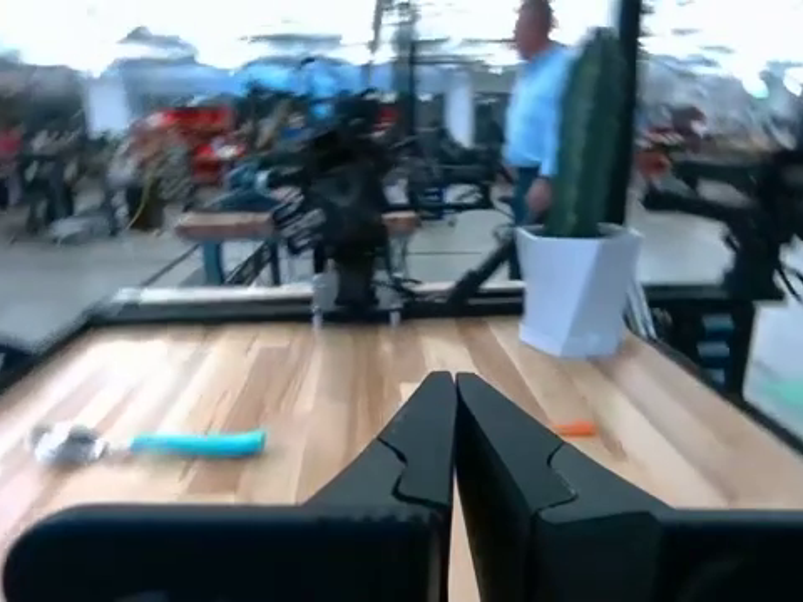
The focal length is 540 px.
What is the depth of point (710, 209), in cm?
81.0
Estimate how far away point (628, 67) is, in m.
0.65
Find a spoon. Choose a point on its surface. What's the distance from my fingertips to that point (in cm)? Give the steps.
Where the fingertips would meet: at (462, 400), depth ~ 11.0 cm
Spoon: at (64, 443), depth ~ 43.6 cm
Ahead = object depth - fingertip depth = 43.6 - 11.0 = 32.6 cm
Right of the fingertips ~ -29.2 cm
Down from the fingertips ~ 9.3 cm
Straight-line distance = sqrt(ahead**2 + right**2 + down**2) = sqrt(32.6**2 + (-29.2)**2 + 9.3**2) = 44.7 cm
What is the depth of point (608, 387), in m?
0.55
